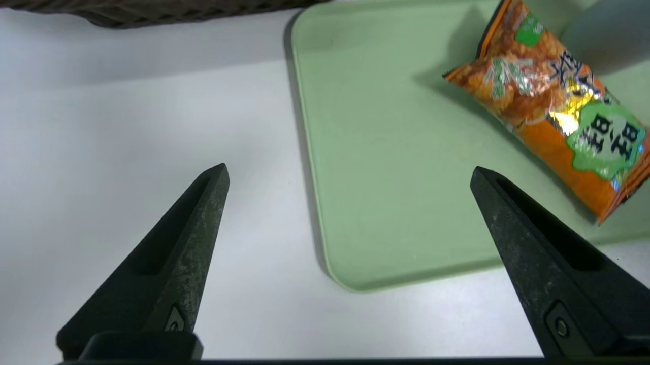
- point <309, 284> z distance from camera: 297 millimeters
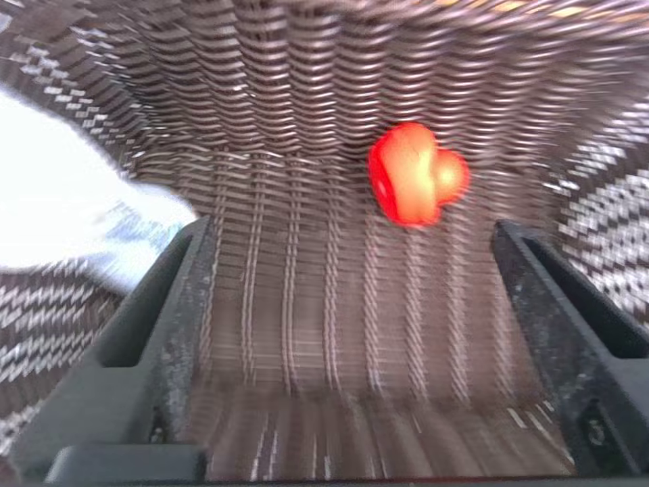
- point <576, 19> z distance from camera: 152 millimeters
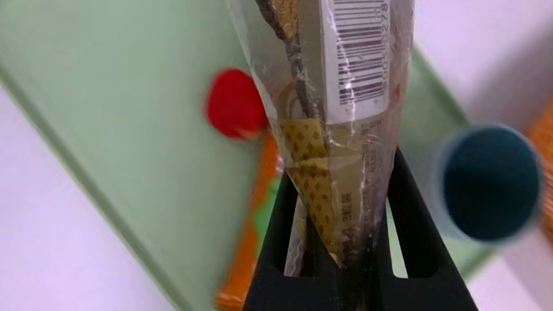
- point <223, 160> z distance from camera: 333 millimeters
